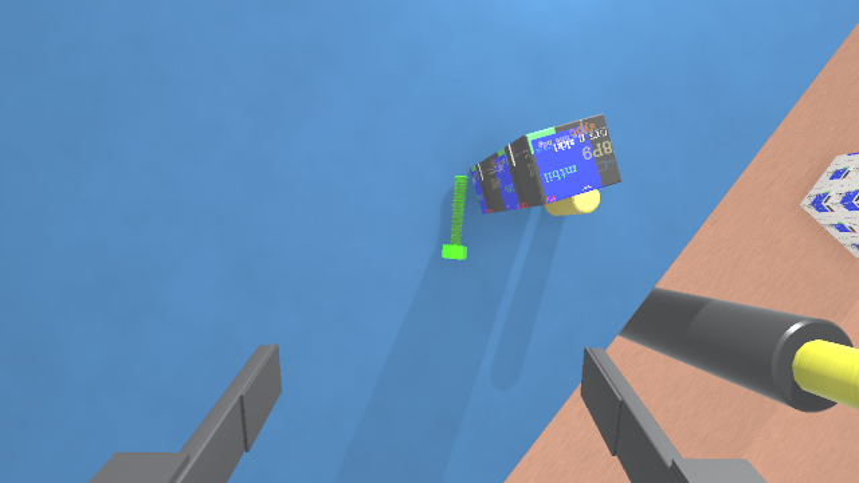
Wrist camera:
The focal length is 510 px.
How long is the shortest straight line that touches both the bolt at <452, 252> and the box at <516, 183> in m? 0.006 meters.
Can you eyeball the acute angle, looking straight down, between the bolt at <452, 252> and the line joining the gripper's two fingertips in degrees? 85°.
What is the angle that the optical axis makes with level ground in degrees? 83°.
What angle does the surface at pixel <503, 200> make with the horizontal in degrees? 90°.
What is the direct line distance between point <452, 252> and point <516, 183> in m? 0.115 meters.
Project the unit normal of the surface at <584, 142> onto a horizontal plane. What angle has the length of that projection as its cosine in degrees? 90°.
